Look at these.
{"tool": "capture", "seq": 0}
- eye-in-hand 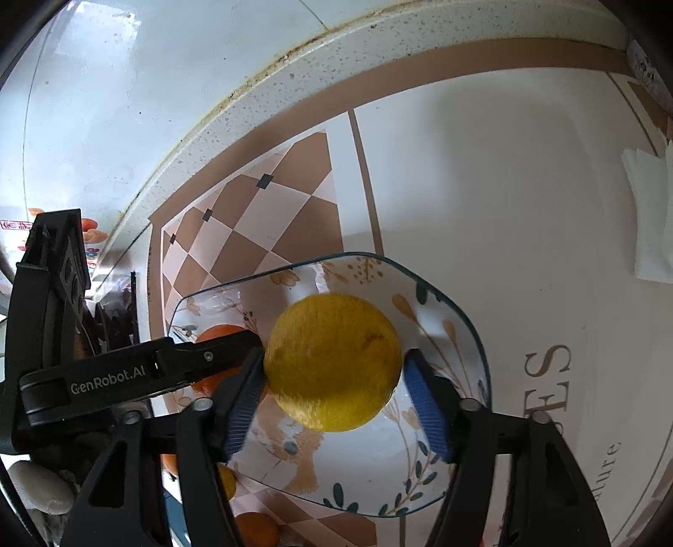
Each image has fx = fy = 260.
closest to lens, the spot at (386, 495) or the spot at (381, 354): The spot at (381, 354).
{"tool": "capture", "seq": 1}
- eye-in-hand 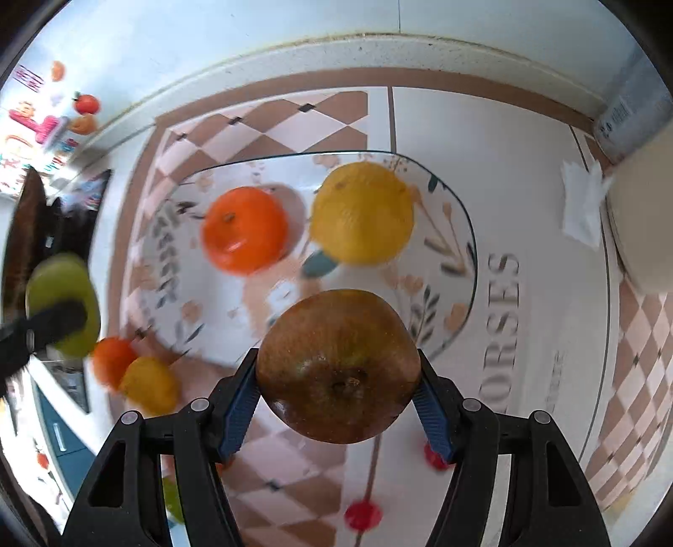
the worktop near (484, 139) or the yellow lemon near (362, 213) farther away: The worktop.
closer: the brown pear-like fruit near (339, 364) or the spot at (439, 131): The brown pear-like fruit near (339, 364).
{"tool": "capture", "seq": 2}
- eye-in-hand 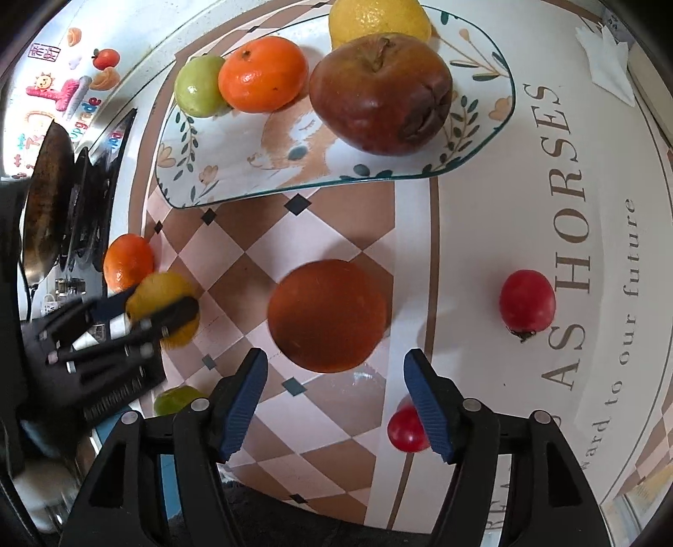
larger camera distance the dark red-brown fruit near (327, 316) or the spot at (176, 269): The spot at (176, 269).
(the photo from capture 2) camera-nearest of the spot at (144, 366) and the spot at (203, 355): The spot at (144, 366).
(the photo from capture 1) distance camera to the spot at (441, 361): 17 centimetres.
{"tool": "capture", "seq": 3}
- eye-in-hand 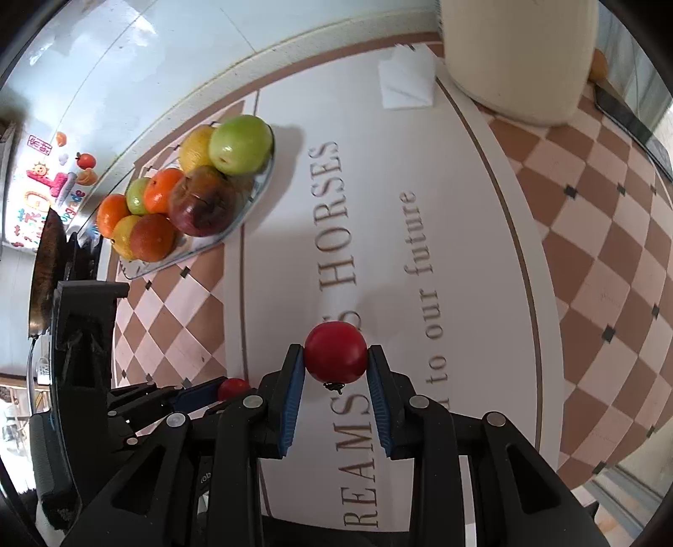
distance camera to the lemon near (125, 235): 23 centimetres.
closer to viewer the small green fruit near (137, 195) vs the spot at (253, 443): The spot at (253, 443).
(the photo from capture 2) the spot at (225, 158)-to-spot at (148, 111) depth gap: 7 centimetres.
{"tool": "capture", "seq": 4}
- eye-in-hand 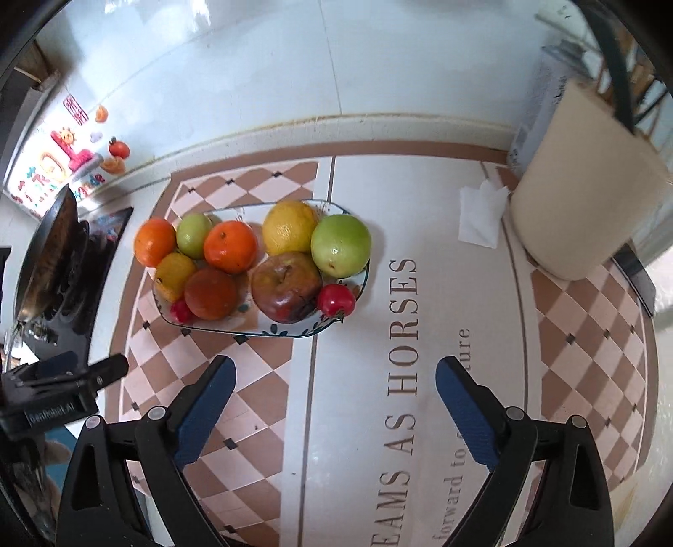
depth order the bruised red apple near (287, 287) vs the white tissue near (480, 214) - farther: The white tissue.
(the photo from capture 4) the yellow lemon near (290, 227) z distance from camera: 24 centimetres.
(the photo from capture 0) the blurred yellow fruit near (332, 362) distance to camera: 9 centimetres.
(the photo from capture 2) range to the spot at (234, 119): 17 centimetres.
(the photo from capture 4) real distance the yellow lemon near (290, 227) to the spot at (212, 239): 9 centimetres.
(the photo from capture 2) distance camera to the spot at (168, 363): 22 centimetres.
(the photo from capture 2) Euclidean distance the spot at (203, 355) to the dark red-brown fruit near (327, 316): 15 centimetres.
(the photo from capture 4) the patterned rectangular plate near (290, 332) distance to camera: 24 centimetres.
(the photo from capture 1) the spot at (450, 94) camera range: 19 centimetres.
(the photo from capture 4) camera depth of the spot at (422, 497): 18 centimetres.
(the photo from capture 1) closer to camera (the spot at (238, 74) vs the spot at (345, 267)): The spot at (345, 267).
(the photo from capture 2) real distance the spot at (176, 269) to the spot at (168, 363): 10 centimetres.
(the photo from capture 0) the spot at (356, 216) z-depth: 15 centimetres.
